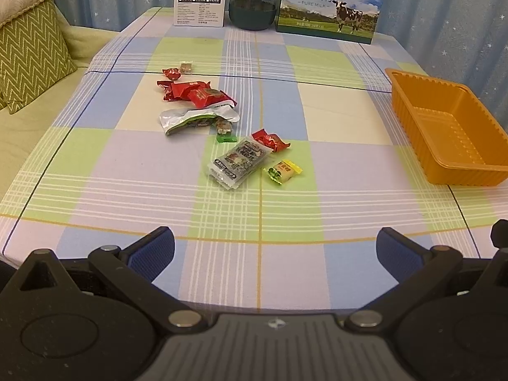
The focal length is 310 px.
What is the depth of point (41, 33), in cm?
91.6
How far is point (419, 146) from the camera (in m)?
0.451
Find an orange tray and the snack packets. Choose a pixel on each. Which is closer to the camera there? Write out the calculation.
Orange tray: at (453, 124), depth ≈ 57.0 cm
Snack packets: at (238, 161), depth ≈ 38.1 cm
Comparison: 38.1 < 57.0
Closer: snack packets
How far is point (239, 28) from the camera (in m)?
0.758
